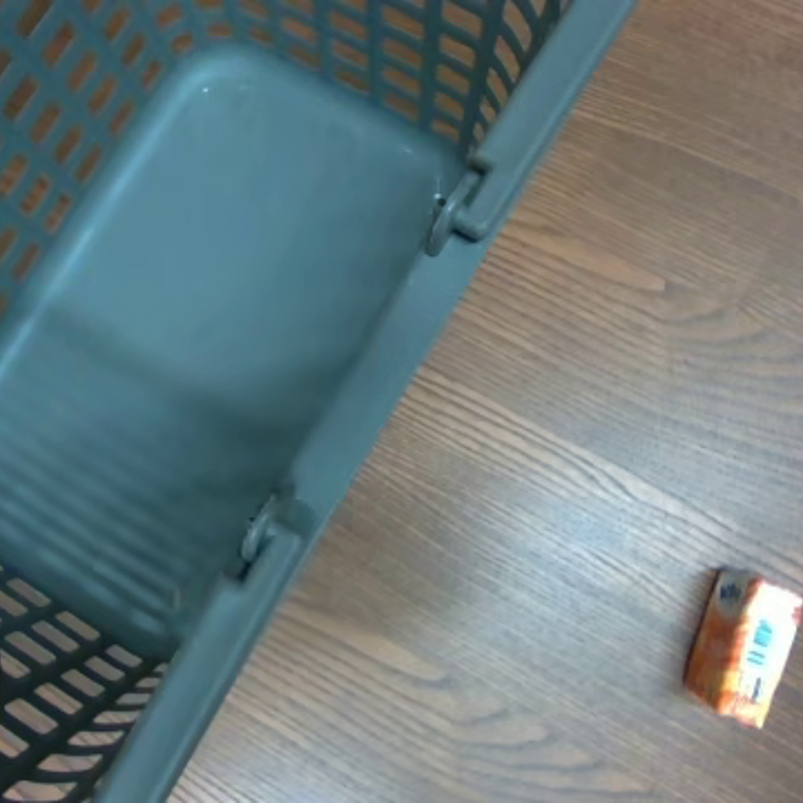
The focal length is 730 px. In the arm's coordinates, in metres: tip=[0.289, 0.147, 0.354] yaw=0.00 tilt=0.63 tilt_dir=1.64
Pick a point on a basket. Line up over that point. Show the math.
Basket: at (79, 233)
Where the gripper would land: (408, 558)
Offset right in the picture ~ -0.216 m
Offset up in the picture ~ 0.205 m
Picture right, in the arm's axes = (cos(yaw), sin(yaw)) = (cos(0.00), sin(0.00)) = (1.000, 0.000)
Picture up, in the arm's axes = (-sin(yaw), cos(yaw)) = (0.000, 1.000)
Move = offset right * picture right + offset up * picture up = -0.216 * (1.000, 0.000) + 0.205 * (0.000, 1.000) = (-0.216, 0.205) m
Target = tip + move = (0.289, 0.147) + (-0.216, 0.205) = (0.073, 0.352) m
Distance to move = sqrt((-0.216)**2 + 0.205**2) = 0.298 m
Lined up to begin with (within 0.02 m)? 0.298 >= 0.02, so no
